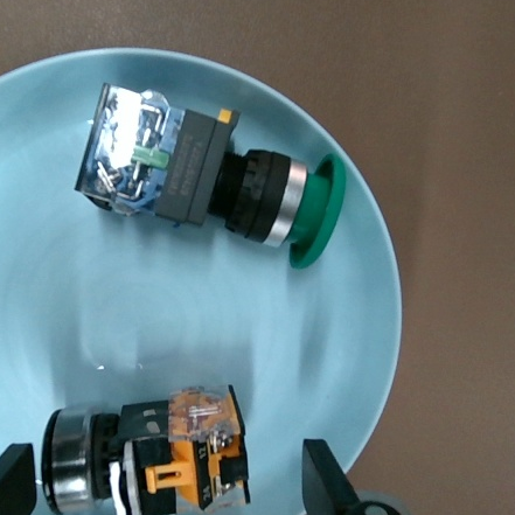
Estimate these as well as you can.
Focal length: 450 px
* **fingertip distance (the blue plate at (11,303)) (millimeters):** 80
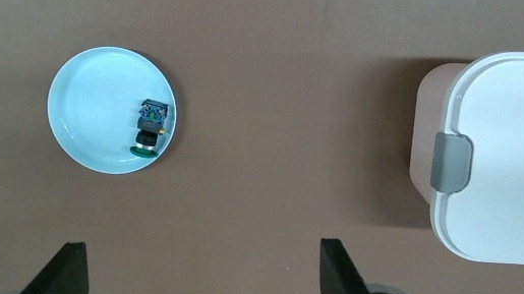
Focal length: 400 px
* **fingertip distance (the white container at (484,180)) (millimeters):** 383
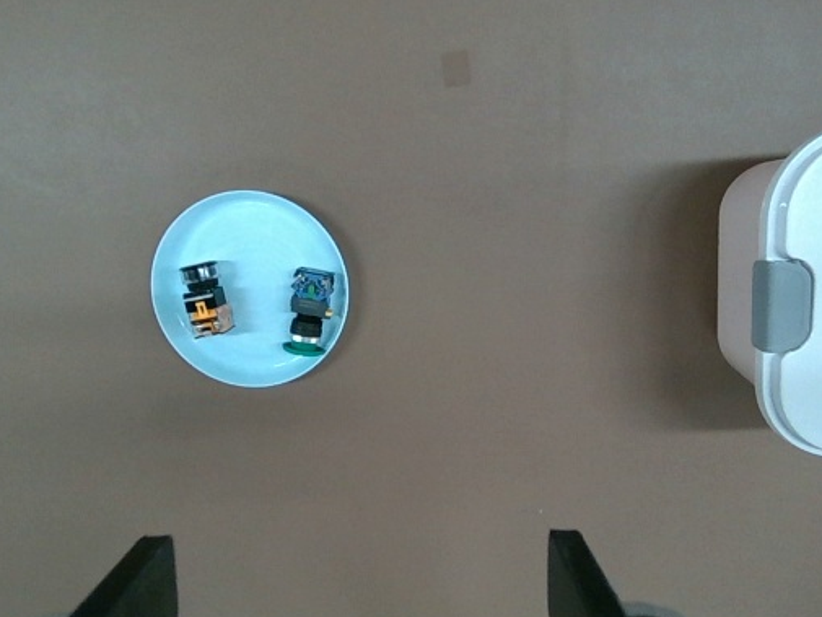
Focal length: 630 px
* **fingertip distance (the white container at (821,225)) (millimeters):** 404
